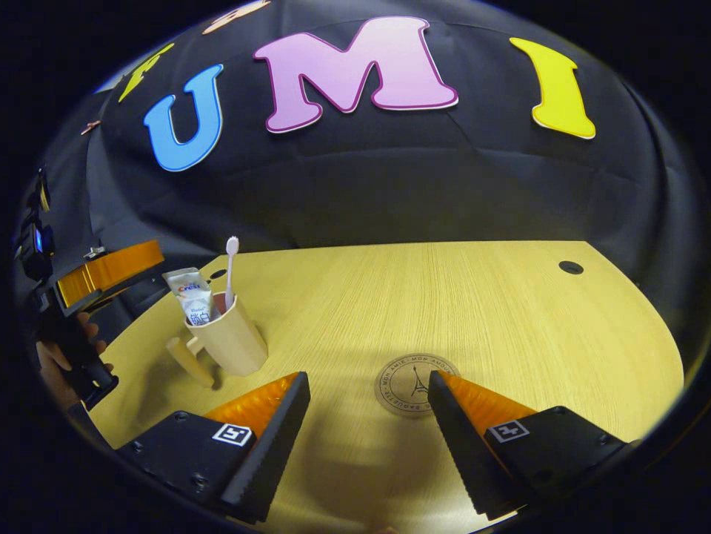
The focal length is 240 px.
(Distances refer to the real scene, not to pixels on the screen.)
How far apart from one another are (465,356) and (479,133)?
16.51 inches

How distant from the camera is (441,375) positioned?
0.130 m

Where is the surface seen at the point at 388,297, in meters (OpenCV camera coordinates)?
(0.053, 0.056, 0.377)

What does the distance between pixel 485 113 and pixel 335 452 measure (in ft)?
1.925

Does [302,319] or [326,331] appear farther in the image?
[302,319]

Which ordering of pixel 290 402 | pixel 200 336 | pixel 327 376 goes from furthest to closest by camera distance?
pixel 327 376 > pixel 200 336 > pixel 290 402

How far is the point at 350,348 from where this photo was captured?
0.287 m

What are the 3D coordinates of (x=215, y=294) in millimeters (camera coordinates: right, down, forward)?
(-183, 39, 270)

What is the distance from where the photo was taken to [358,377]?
0.240 meters

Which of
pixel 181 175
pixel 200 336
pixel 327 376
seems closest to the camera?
pixel 200 336

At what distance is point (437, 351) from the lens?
0.834 ft

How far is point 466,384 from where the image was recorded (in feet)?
0.368

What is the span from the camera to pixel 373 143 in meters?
0.391

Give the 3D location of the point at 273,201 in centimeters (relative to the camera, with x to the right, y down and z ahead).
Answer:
(-19.6, -17.8, 52.7)

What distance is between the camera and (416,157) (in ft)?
1.300

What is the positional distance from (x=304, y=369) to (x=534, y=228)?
1.808 ft

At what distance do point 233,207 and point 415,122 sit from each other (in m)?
0.488

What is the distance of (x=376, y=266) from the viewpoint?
48.2cm

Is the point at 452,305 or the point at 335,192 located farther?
the point at 335,192

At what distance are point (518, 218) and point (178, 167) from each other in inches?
33.44

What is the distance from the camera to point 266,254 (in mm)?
661

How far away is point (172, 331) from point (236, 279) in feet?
0.740

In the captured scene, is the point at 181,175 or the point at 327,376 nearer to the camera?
the point at 327,376
